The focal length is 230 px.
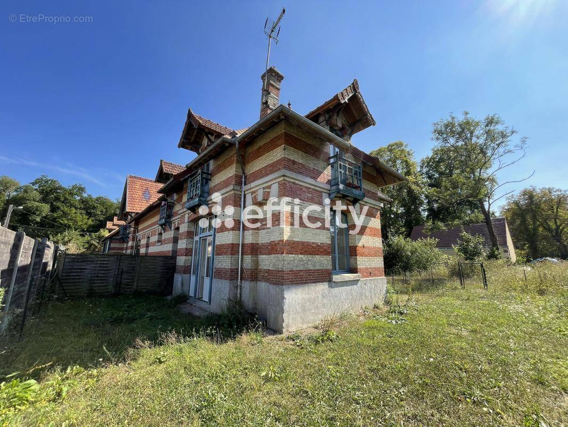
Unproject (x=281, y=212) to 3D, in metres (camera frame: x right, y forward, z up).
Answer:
(-0.08, 6.11, 0.02)

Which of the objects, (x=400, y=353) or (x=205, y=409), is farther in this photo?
(x=400, y=353)

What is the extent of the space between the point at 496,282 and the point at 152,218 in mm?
19192

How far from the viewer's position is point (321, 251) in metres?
6.56

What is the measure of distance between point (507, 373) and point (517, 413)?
99 cm

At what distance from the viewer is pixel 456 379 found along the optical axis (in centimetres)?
338

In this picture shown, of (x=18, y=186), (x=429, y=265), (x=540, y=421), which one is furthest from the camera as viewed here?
(x=18, y=186)

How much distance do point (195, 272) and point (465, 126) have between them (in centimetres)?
2452

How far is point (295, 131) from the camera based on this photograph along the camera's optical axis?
22.1 feet

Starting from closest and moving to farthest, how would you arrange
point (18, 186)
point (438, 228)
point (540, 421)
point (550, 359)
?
point (540, 421) < point (550, 359) < point (438, 228) < point (18, 186)

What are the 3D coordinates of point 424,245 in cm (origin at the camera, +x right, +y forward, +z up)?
(900, 1477, -202)

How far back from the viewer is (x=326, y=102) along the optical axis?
7371mm

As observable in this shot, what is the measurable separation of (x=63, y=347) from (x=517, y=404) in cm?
743

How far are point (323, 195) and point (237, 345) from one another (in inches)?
182

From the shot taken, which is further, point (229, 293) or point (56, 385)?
point (229, 293)

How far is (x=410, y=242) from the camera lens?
14820 millimetres

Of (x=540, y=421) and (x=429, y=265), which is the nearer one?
(x=540, y=421)

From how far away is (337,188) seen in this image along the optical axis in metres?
7.11

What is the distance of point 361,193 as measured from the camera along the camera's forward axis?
25.3ft

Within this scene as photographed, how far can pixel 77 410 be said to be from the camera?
2.69 metres

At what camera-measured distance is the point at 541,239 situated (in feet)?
114

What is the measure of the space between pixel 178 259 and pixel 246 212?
4928 millimetres

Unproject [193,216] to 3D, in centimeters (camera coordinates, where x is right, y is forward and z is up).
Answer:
(-362, 923, -14)
